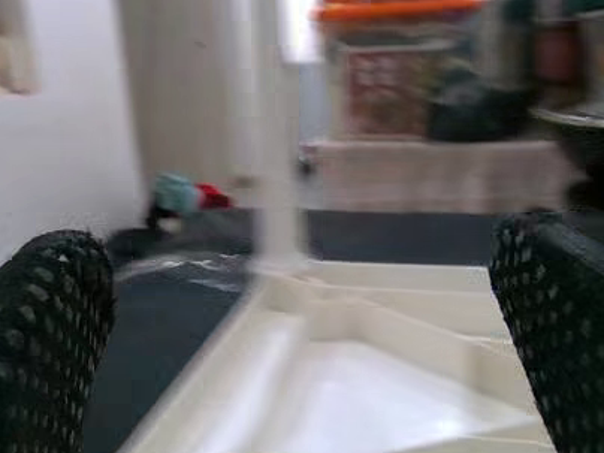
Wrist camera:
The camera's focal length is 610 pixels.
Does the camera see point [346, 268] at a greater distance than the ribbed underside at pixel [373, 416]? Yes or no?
yes
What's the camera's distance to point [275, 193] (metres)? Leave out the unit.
0.488
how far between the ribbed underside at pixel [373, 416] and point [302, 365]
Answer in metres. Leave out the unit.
0.069
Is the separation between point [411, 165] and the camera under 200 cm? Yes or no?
yes
